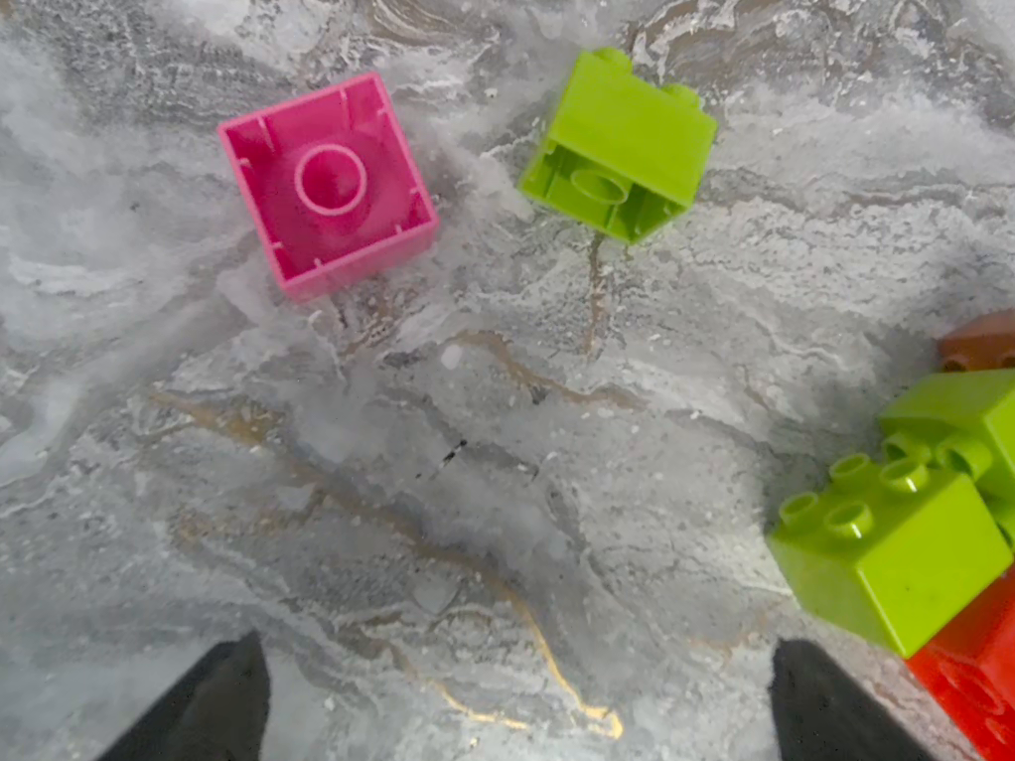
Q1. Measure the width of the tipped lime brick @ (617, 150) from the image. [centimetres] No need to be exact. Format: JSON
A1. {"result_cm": 3}

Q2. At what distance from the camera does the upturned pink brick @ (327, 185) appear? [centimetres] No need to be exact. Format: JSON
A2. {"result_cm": 13}

